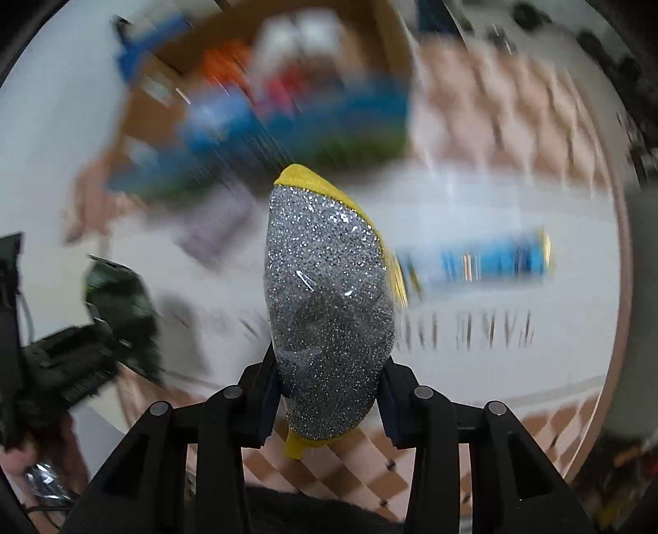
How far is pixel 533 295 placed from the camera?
0.738ft

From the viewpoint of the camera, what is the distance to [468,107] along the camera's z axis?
232 mm

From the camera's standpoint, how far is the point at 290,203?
82 mm

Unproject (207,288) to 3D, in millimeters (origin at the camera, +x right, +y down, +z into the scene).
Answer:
(-163, 13, 321)

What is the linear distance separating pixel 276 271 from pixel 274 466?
0.375 m

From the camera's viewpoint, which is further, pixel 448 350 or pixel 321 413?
pixel 448 350

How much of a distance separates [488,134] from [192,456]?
1.853 ft

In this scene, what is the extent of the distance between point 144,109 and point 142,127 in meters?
0.040

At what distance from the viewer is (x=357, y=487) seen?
280mm

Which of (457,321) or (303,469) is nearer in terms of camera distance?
(457,321)

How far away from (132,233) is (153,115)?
221 millimetres

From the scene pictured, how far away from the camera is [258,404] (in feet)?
0.243

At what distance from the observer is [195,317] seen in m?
0.329

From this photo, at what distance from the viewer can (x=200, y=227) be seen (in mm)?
322

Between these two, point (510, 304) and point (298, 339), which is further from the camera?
point (510, 304)

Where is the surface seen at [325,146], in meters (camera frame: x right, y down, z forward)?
(-0.002, -0.132, 0.228)

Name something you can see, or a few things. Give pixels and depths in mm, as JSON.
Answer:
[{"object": "silver scouring sponge", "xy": [329, 312], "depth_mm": 83}, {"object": "blue tube-shaped packet", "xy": [485, 263], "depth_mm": 240}]

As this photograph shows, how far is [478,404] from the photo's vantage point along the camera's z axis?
242mm
